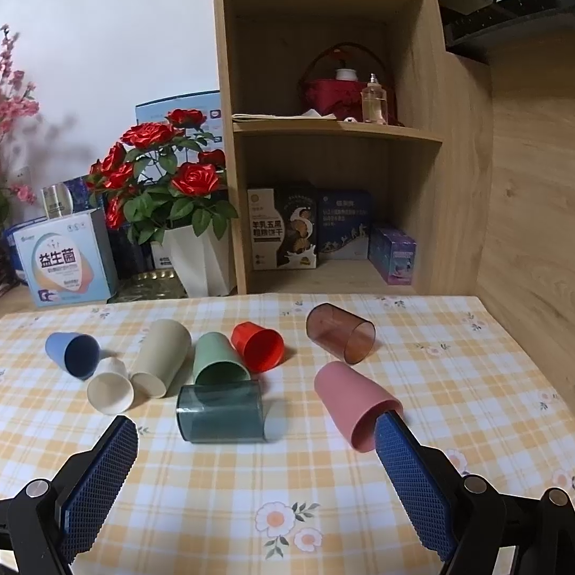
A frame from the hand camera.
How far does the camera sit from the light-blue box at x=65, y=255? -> 743 millimetres
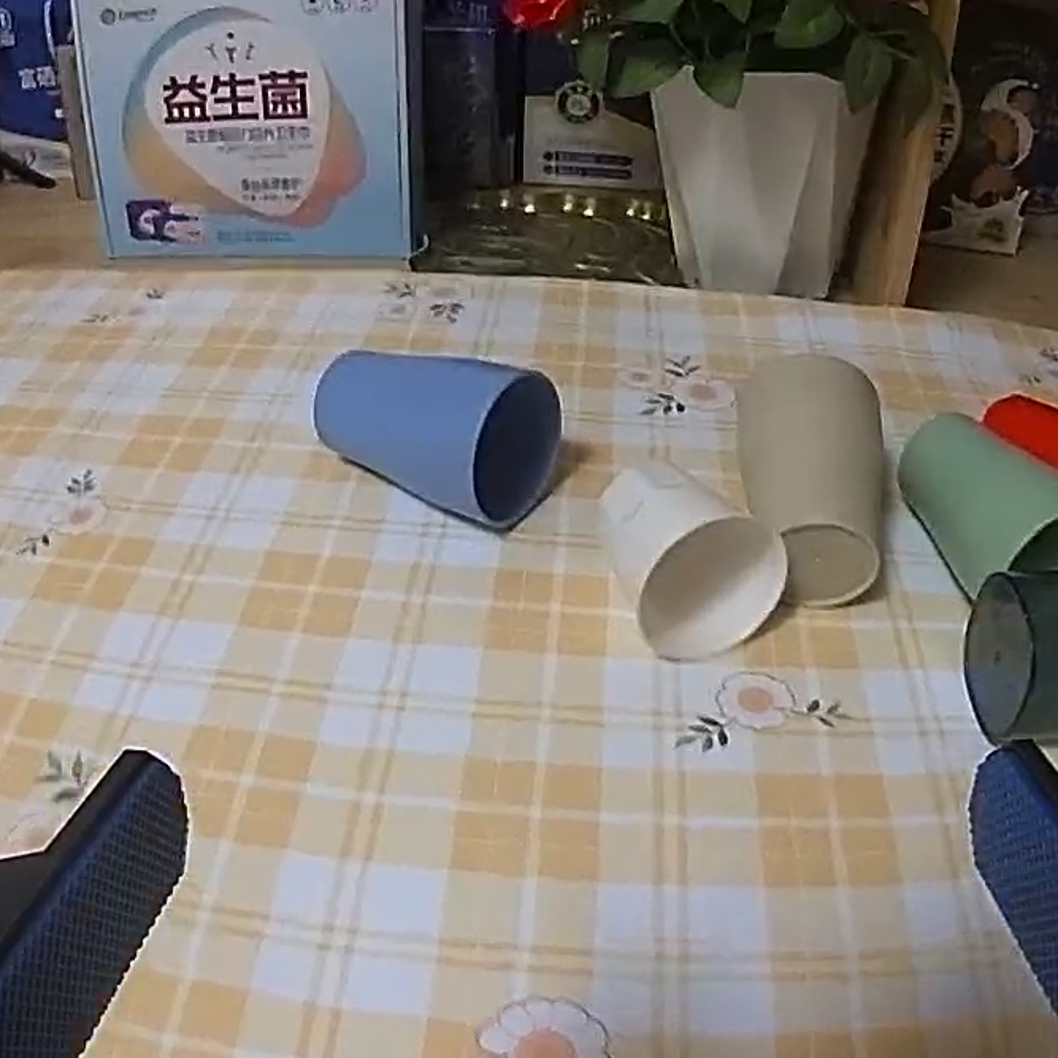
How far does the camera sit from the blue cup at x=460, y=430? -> 410 millimetres
